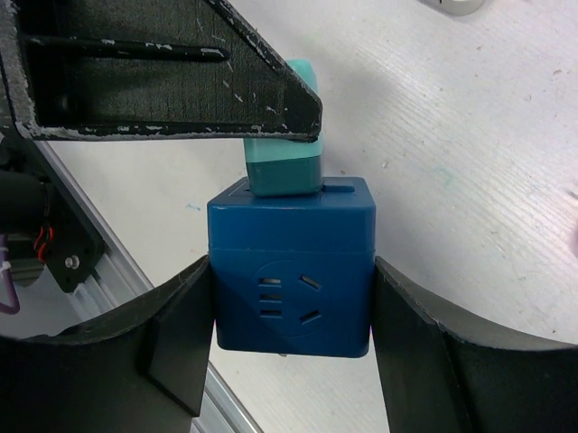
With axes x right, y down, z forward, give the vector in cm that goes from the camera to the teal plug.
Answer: [-0.4, -1.9, 12.4]
